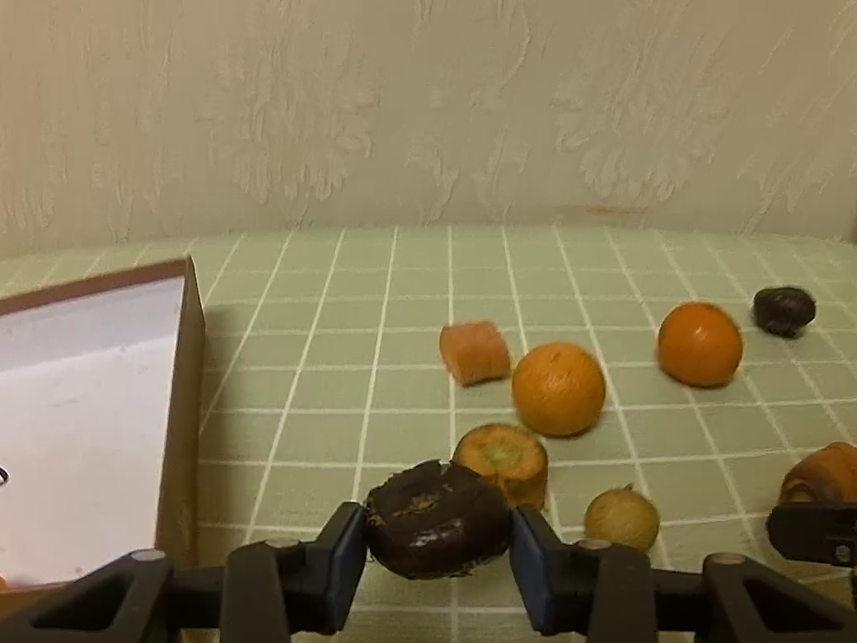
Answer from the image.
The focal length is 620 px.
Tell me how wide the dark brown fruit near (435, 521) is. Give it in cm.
around 3.5 cm
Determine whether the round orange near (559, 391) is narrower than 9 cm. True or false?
true
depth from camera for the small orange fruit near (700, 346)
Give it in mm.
around 271 mm
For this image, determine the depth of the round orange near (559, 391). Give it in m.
around 0.244 m
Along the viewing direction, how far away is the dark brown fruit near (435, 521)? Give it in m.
around 0.145 m
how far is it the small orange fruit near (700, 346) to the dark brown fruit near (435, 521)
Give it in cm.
around 18.2 cm
